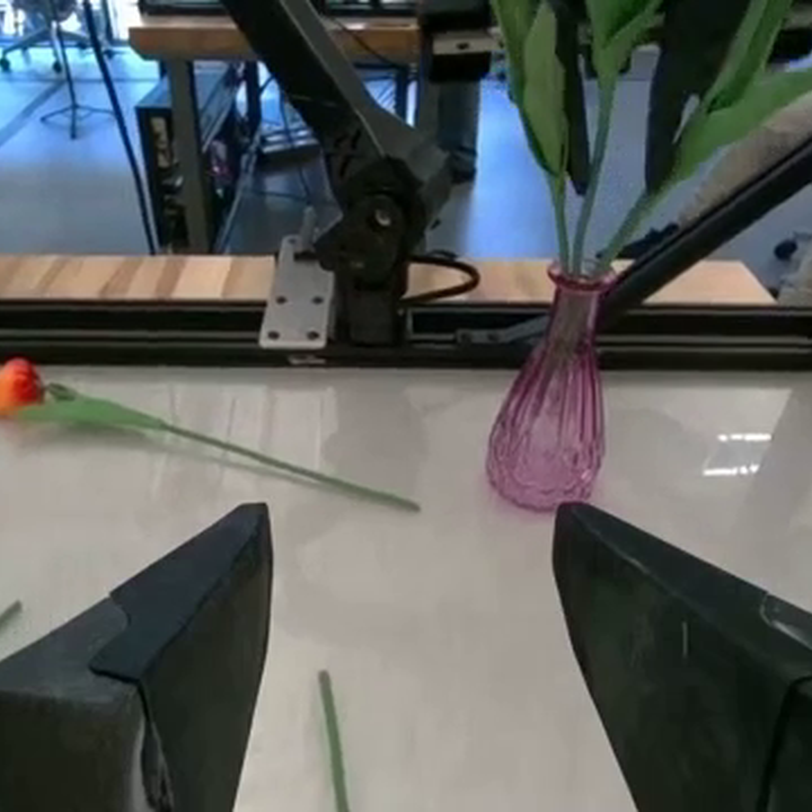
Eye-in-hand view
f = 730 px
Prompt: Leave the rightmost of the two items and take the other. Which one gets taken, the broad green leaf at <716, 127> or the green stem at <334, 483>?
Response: The green stem

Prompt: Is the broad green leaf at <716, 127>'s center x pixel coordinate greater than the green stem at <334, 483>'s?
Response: Yes

